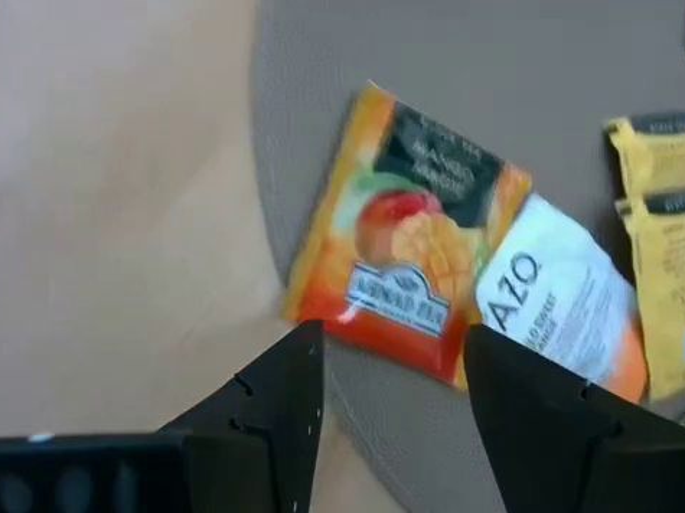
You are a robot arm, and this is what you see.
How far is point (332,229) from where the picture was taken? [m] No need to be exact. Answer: Approximately 0.14 m.
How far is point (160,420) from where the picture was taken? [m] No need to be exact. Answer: Approximately 0.12 m.
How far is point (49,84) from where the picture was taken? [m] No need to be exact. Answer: Approximately 0.12 m.
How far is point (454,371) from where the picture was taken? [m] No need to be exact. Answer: Approximately 0.14 m.
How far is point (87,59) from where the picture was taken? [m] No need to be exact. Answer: Approximately 0.12 m.
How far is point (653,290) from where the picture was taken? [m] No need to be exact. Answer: Approximately 0.16 m.
